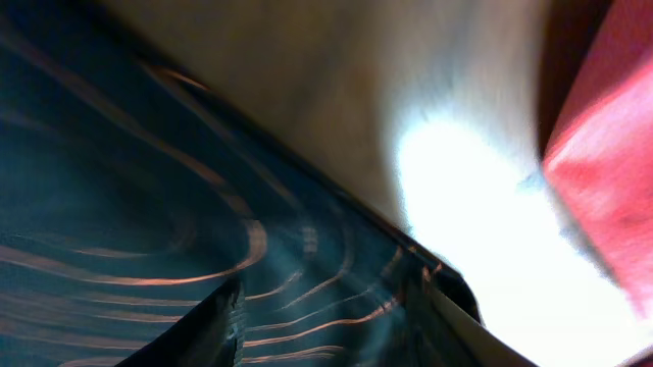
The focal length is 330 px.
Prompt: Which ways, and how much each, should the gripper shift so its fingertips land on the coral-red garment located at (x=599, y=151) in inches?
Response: Estimate: 2.6 inches right, 1.8 inches up and 0.1 inches forward.

